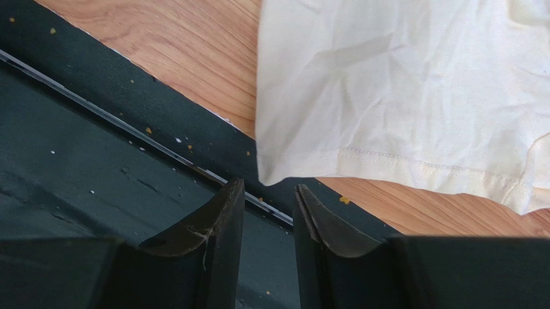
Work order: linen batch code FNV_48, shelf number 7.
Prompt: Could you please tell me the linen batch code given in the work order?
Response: The linen batch code in the work order is FNV_48.

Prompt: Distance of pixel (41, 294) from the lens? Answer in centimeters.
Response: Close to 3.0 centimeters.

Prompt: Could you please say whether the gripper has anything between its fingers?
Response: The gripper doesn't appear to be holding anything, as the gap between its fingertips looks empty.

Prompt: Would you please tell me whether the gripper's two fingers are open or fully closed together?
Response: The two fingers are open, with a gap between their tips.

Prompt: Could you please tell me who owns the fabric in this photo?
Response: I'm sorry, but the photo doesn't show who owns the fabric.

